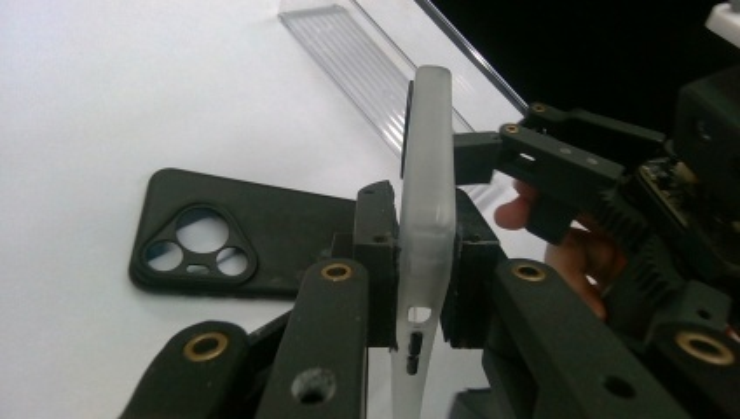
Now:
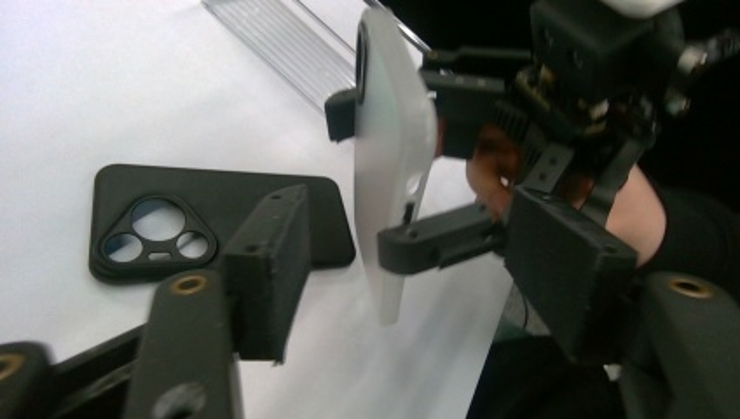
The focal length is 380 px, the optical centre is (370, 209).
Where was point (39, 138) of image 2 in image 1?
[105, 135]
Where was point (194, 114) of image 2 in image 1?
[254, 125]
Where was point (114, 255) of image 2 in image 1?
[153, 263]
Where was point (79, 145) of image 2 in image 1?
[140, 146]
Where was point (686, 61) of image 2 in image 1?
moved
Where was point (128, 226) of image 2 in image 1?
[172, 233]
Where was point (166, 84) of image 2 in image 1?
[232, 93]
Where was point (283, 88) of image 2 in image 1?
[346, 107]
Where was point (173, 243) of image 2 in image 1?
[213, 257]
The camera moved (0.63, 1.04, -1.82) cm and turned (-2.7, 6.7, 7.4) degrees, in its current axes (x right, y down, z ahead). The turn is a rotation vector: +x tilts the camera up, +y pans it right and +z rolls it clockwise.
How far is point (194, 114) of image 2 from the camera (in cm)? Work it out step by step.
Match in image 1: (254, 125)
Lens distortion: small
With the camera's turn undone = (254, 125) rotated by (2.7, -6.7, -7.4) degrees = (190, 121)
Parallax in y = 121 - 114 = 7 px, too small to triangulate
Estimated depth ≈ 29.2 cm
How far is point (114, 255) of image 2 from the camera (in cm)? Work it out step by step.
Match in image 1: (153, 263)
Lens distortion: small
With the camera's turn undone = (153, 263) rotated by (2.7, -6.7, -7.4) degrees = (100, 281)
Parallax in y = 281 - 255 = 26 px
Pixels from centre = 281 - 209 = 72 px
Depth = (focal length * move down - pixels from centre * move ahead) / parallax = (380 * 1.04 - 72 * (-1.82)) / 26 = (395.2 - (-131.04)) / 26 = 526.24 / 26 = 20.2 cm
